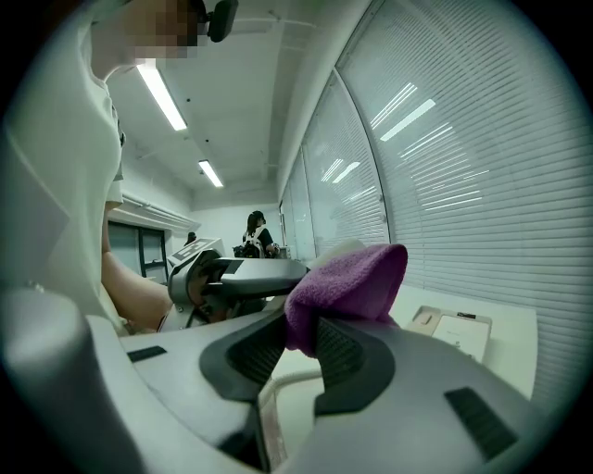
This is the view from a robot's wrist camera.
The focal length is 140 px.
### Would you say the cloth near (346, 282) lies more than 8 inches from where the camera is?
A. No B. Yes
A. No

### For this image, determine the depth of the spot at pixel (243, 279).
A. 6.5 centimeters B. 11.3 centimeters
B. 11.3 centimeters

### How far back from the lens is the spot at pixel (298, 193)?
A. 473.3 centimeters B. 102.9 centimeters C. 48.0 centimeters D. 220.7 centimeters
D. 220.7 centimeters

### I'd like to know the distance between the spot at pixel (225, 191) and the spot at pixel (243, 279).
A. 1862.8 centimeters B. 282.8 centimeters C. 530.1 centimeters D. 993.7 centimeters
C. 530.1 centimeters

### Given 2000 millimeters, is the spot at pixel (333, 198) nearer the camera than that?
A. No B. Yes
B. Yes

